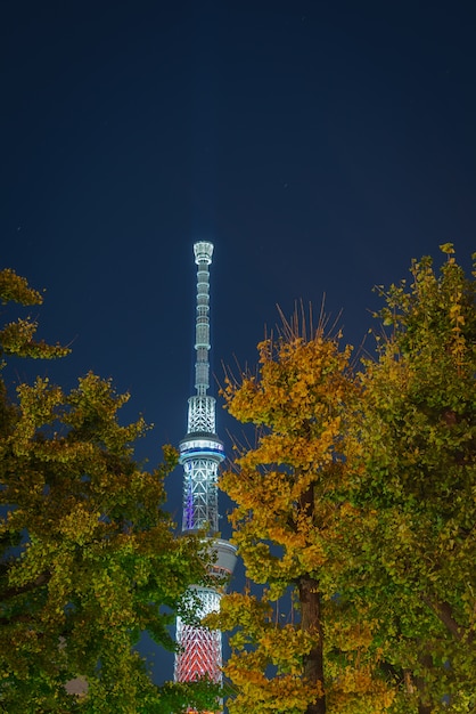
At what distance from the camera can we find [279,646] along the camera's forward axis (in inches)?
575

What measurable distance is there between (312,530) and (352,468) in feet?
7.29

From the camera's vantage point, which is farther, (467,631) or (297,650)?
(297,650)

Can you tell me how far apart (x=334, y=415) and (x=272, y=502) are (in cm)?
215

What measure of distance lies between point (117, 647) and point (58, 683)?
1430 mm

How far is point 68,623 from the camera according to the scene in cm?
1680

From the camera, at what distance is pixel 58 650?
53.5 ft

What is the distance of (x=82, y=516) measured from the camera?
15.9 m

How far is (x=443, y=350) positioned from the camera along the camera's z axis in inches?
506

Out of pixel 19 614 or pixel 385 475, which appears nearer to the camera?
pixel 385 475

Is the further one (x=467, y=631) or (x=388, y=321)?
(x=388, y=321)

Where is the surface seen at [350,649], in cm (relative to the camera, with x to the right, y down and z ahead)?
(207, 538, 1509)

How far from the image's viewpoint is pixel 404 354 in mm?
13258

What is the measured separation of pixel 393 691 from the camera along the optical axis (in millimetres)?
13867

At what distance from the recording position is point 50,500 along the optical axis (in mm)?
16953

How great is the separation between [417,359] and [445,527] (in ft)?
9.03

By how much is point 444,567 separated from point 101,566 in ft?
26.2

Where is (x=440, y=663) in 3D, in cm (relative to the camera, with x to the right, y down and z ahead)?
(278, 421, 1127)

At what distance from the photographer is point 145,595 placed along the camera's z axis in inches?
720

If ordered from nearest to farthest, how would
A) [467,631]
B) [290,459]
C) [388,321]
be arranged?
1. [467,631]
2. [388,321]
3. [290,459]

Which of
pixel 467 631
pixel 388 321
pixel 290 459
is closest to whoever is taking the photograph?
pixel 467 631

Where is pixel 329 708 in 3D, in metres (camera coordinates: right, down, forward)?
(1.62, 6.23, 14.52)

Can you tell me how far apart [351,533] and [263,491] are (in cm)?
401
